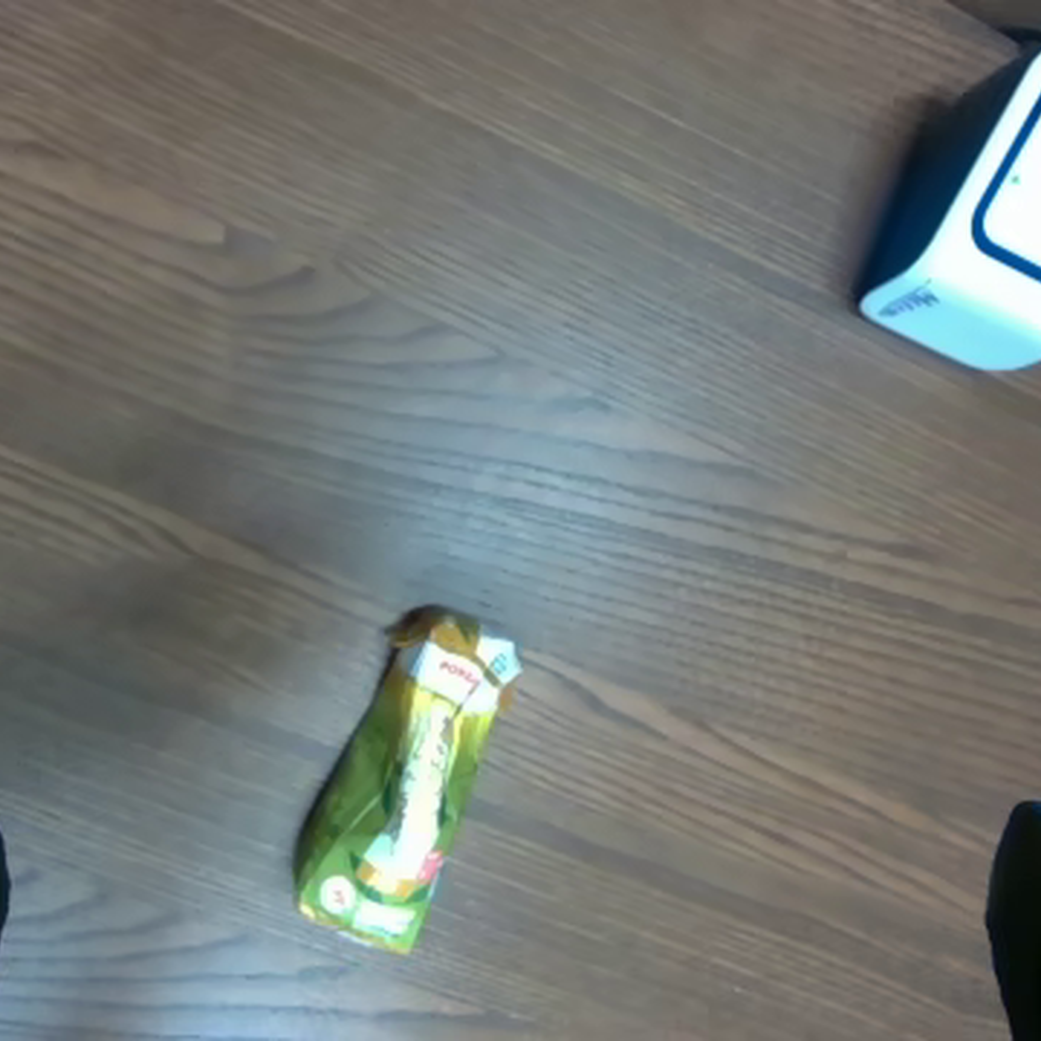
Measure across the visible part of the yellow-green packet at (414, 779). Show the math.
Real size ~ 5.6 cm
Edges: (345, 752), (466, 799)
Size in the image = sqrt((466 - 345)**2 + (799 - 752)**2) = 130 px
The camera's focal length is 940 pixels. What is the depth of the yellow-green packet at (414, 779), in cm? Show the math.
Depth = focal length * real size / size in the image = 940 * 5.6 / 130 = 40.5 cm
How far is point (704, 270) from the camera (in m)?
0.443
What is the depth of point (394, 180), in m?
0.415
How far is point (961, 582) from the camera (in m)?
0.474
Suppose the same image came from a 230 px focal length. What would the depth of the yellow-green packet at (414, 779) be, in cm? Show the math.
Depth = focal length * real size / size in the image = 230 * 5.6 / 130 = 9.9 cm
